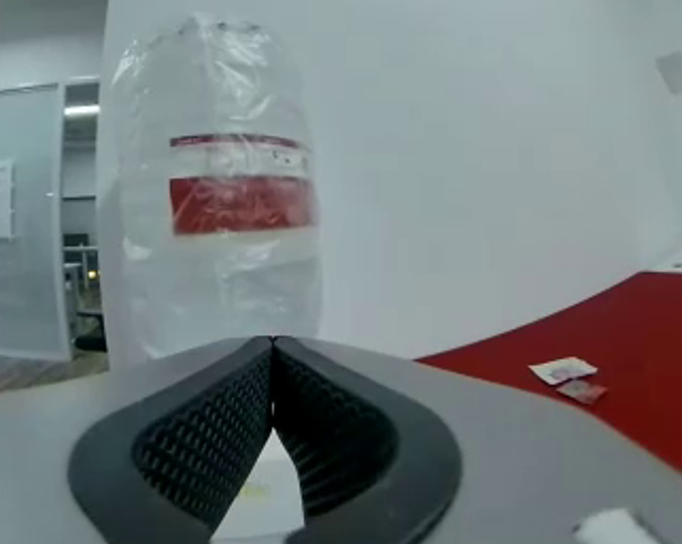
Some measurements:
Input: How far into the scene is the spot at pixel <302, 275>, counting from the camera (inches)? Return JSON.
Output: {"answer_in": 13.4}
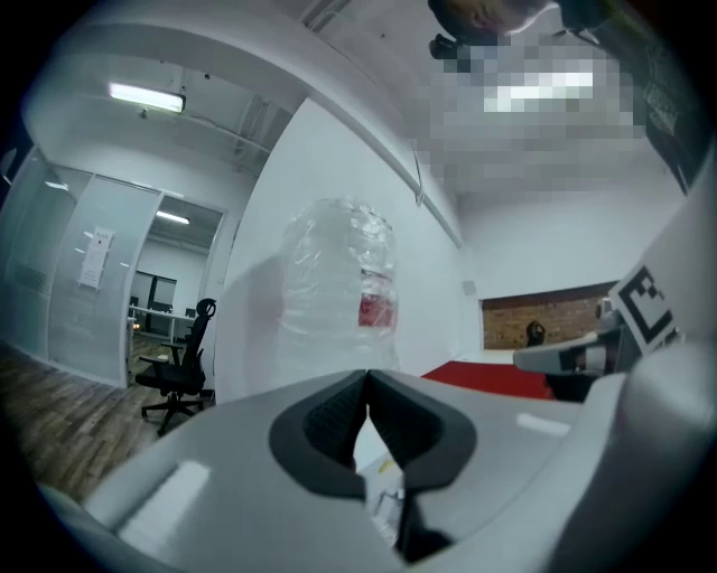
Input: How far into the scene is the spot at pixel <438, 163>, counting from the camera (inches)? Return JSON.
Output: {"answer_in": 69.7}
